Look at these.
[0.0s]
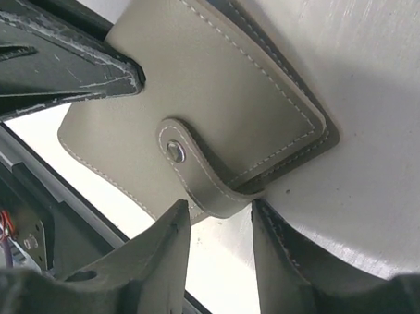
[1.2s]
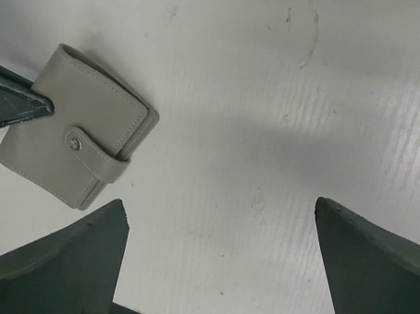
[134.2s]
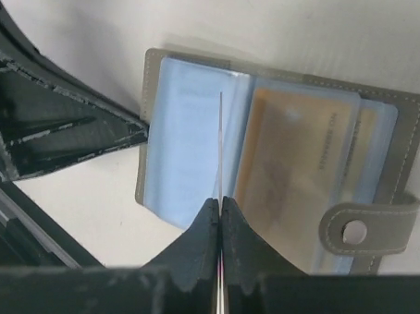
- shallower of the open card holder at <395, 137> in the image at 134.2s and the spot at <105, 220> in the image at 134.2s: open card holder at <395, 137> in the image at 134.2s
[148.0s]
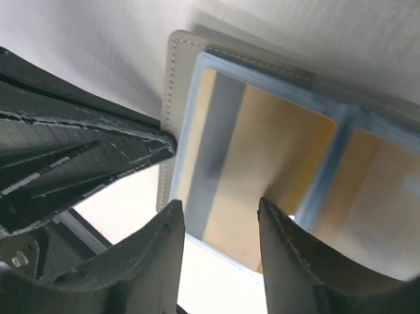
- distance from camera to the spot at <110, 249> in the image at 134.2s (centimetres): 27.6
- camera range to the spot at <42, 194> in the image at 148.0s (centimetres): 15.9
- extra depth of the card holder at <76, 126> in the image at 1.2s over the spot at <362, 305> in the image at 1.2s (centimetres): 16.0
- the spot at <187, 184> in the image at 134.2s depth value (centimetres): 21.4
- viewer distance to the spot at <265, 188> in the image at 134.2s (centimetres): 18.5
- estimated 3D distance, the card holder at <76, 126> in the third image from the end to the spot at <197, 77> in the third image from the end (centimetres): 9.2
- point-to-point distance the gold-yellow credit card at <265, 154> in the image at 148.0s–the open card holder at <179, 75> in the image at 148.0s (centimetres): 5.1
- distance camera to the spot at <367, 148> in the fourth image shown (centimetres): 12.3
